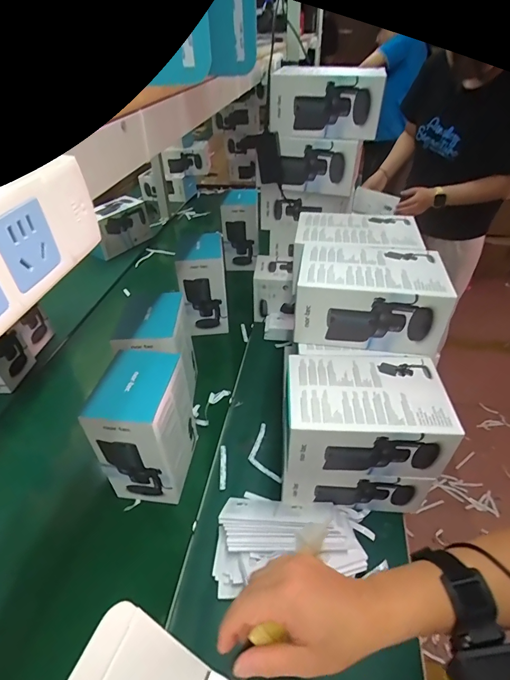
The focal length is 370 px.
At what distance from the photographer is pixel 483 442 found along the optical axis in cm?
164.7

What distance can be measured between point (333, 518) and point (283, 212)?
69.9 centimetres

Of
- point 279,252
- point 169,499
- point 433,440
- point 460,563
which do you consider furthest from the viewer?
point 279,252

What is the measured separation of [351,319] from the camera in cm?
58.9

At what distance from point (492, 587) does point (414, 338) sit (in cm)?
35.4

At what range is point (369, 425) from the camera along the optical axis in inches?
19.95

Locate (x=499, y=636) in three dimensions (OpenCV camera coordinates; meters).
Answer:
(0.195, 0.238, 0.298)

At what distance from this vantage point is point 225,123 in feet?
5.52

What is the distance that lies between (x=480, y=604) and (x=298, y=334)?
1.350 ft

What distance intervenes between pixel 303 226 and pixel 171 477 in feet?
1.75

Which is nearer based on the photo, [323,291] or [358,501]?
[323,291]

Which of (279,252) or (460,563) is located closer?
(460,563)

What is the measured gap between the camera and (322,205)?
0.90 metres

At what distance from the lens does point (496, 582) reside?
31.8cm

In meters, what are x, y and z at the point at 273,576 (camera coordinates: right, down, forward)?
(0.017, 0.210, 0.331)

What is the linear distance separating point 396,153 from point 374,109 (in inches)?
28.59

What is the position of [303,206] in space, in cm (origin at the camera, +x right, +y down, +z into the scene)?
(11.9, -33.0, 92.0)

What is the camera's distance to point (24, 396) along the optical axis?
0.92 m

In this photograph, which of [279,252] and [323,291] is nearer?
[323,291]

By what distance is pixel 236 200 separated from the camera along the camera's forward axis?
3.882 ft

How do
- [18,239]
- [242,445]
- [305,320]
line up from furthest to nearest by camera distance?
[242,445], [305,320], [18,239]

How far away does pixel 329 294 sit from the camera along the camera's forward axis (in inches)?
22.08

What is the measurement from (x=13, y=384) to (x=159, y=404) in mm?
527
